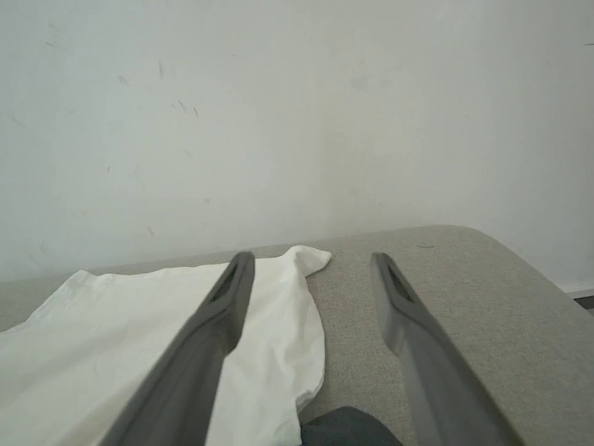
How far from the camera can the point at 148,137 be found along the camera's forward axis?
512mm

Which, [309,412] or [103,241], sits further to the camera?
[103,241]

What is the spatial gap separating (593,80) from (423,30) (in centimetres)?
30.7

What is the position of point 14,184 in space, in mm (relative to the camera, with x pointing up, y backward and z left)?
(70, -556, 509)

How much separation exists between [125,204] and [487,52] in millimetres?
663

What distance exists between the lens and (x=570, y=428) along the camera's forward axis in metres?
0.18

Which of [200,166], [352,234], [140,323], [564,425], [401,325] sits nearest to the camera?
[401,325]

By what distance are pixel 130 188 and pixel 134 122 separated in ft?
0.39

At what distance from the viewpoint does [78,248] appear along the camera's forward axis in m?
0.62

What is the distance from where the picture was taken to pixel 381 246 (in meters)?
0.41

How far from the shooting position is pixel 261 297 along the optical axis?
1.072ft

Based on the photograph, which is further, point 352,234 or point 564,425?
point 352,234

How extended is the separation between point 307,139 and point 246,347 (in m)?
0.35

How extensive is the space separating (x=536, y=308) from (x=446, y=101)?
1.129 feet

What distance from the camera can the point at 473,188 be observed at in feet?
1.80

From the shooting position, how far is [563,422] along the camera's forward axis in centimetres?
18.4

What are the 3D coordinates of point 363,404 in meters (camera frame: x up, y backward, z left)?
(-0.128, -0.209, -0.047)

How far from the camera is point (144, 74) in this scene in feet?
1.53

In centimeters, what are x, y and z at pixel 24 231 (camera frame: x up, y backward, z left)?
(-1.6, -60.4, 53.2)

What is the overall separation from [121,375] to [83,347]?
6.9 centimetres

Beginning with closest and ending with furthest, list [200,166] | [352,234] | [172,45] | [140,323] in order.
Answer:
[140,323], [172,45], [200,166], [352,234]

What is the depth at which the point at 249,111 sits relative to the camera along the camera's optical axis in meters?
0.49
